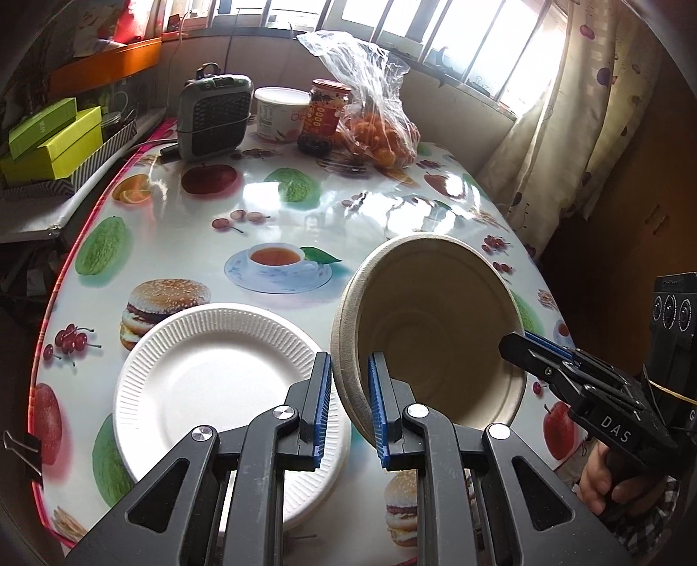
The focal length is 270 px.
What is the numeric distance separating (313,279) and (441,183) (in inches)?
15.50

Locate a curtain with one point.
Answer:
(566, 130)

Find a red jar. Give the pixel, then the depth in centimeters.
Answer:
(329,111), 36.1 centimeters

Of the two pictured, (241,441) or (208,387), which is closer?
(241,441)

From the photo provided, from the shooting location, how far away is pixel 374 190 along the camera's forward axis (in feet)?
1.338

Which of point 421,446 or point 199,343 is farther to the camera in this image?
point 199,343

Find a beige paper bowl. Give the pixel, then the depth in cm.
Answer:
(436, 326), 18.1 cm

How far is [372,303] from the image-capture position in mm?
159

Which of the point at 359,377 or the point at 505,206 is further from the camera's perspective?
the point at 505,206

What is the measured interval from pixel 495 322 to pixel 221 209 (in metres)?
0.310

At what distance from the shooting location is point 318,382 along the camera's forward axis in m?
0.098

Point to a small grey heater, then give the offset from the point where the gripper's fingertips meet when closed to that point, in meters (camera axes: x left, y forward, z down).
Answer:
[215, 115], offset (0.185, 0.154, -0.286)

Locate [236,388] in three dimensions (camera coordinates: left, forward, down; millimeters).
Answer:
(85, 187, 74)

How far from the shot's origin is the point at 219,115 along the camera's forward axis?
0.948 feet

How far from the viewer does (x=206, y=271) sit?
9.45 inches

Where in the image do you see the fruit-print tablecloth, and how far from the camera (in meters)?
(283, 218), 0.311 meters

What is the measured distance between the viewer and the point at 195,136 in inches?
11.34

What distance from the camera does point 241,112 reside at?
0.314 metres

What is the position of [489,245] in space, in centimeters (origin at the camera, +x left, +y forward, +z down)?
(-25.1, 42.0, -8.3)

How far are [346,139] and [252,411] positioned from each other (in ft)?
1.509

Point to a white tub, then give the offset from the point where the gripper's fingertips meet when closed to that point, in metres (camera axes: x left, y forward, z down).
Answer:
[281,111], offset (0.112, 0.242, -0.344)

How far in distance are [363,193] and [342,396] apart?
0.346 m

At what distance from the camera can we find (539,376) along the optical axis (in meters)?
0.126
